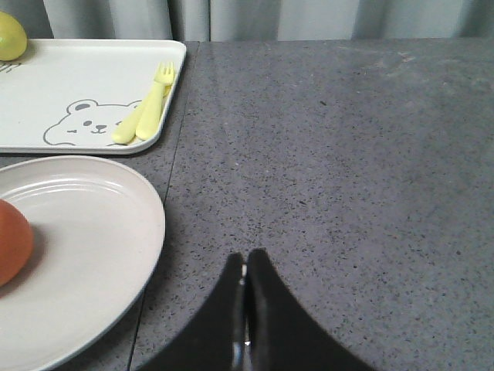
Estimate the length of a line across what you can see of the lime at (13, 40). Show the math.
Real size ≈ 5.6 cm
Opposite edges: (13, 17), (13, 59)
Size in pixels = 59 − 17 = 42 px
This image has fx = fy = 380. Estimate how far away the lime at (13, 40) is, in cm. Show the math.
Distance = focal length × real size / size in pixels = 380 × 5.6 / 42 = 50.7 cm
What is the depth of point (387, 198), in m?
0.345
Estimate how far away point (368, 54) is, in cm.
56.8
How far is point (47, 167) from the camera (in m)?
0.348
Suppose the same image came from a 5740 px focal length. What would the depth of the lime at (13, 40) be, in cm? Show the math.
Distance = focal length × real size / size in pixels = 5740 × 5.6 / 42 = 765.3 cm
